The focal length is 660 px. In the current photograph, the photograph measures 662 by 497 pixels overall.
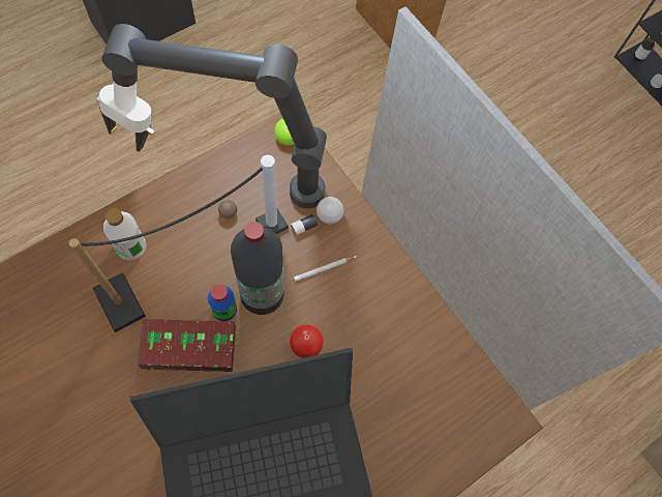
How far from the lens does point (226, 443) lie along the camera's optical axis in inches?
47.56

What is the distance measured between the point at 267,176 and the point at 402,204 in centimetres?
91.5

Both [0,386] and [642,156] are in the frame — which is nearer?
[0,386]

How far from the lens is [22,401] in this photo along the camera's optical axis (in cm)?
122.9

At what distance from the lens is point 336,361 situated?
42.77 inches

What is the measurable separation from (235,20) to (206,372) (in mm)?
1922

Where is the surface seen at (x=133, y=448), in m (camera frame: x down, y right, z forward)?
(0.365, -0.360, 1.207)

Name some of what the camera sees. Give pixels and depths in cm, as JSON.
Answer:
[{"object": "pen", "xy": [322, 268], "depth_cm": 135.4}, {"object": "ball", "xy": [330, 210], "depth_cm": 135.7}, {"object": "bottle", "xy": [123, 229], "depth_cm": 124.6}]

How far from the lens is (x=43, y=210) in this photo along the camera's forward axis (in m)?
2.385

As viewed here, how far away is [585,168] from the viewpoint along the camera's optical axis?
2578mm

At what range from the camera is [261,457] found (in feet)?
3.941

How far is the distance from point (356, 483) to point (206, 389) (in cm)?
34.5

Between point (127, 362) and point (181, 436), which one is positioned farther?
point (127, 362)

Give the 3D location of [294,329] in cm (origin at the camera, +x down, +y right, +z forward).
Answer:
(16.1, -7.3, 131.1)

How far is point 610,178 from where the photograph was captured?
256.6 cm

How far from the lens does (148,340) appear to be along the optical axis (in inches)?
49.16

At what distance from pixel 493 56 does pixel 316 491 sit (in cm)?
213.0

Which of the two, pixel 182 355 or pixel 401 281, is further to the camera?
pixel 401 281
